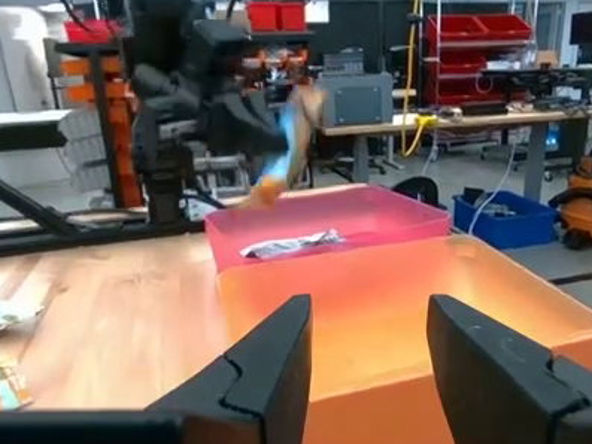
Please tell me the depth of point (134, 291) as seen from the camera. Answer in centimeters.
Roughly 57.2 cm
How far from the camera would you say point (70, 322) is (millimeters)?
Roughly 506 mm
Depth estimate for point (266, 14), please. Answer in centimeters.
Roughly 222.3 cm
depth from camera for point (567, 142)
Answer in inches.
Roughly 132.6 in
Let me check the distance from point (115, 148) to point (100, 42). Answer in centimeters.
Roughly 53.0 cm
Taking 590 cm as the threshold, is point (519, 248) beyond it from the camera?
Nope
